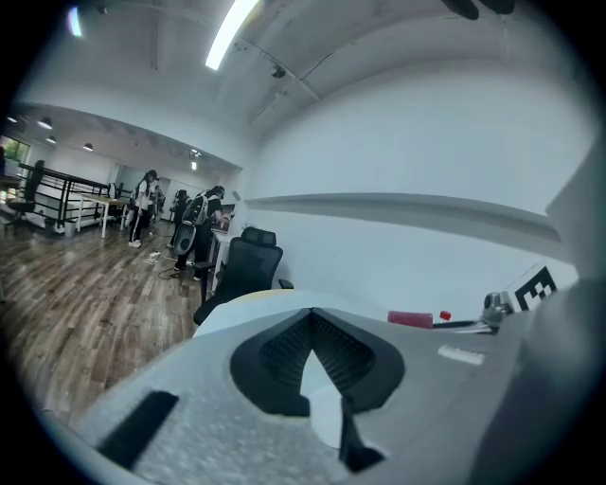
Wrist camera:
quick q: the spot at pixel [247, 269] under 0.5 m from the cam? No
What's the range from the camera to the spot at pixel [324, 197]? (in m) ~1.29 m
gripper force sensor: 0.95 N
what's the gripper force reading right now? The gripper force sensor reads 0.95 N.
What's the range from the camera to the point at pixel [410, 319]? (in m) ~0.15 m
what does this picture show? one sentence It's a fisheye shot from a robot gripper at a light-coloured work surface, in an open white-walled room with people in the background.
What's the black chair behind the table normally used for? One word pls Sitting
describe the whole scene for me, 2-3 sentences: A wide fisheye view from a gripper shows its dark ribbed fingers over a pale surface, with a few small items including a red block-like object and a black-and-white marker off to the right. Behind it is a black office chair against a plain white wall. On the left, a few people stand near tables in a large room with a wood-look floor.
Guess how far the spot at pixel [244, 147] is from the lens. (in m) ~2.56 m
